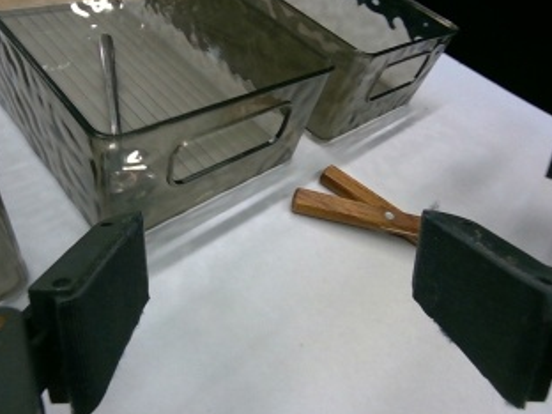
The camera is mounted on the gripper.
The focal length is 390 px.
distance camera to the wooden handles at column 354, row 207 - 250 mm
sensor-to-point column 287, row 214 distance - 250 mm
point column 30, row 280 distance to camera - 175 mm
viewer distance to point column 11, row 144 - 223 mm
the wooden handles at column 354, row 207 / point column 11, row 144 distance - 217 mm
